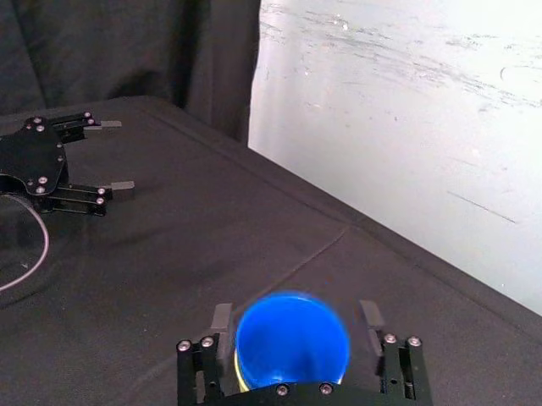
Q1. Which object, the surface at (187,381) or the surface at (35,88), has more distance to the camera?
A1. surface at (35,88)

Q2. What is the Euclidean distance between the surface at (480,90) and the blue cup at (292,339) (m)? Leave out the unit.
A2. 0.523

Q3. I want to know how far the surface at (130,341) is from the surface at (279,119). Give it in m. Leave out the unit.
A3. 0.722

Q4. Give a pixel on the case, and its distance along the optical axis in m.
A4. not visible

